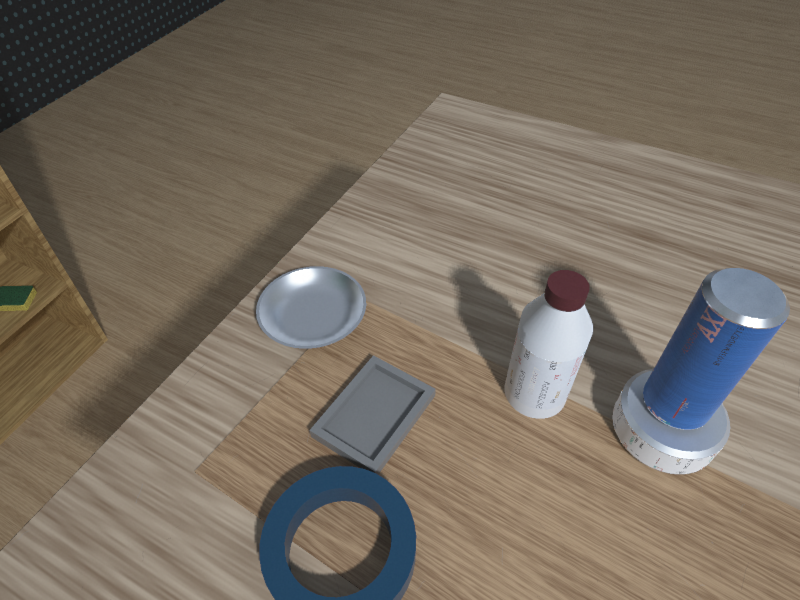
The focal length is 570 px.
The spot at column 129, row 482 appears at a camera distance of 465 mm.
The distance from the camera to the tray at column 373, row 415 is 500 mm.
The estimated depth of the spot at column 710, row 461 from the camera is 462 mm.
The can at column 714, row 346 is at a depth of 379 mm.
